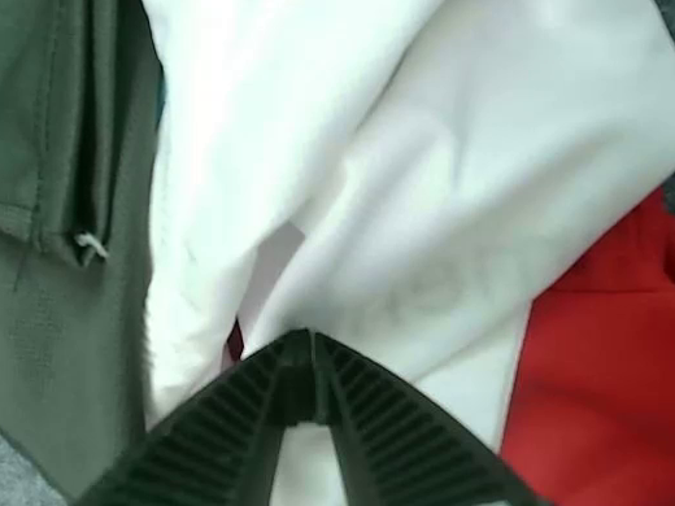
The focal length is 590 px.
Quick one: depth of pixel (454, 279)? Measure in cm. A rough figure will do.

13 cm

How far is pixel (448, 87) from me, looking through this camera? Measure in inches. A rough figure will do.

5 in

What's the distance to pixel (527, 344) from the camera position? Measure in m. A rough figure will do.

0.15 m

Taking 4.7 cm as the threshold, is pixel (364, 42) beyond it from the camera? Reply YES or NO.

YES

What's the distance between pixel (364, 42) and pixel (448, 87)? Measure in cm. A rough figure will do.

2 cm

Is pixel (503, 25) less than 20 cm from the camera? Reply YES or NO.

YES

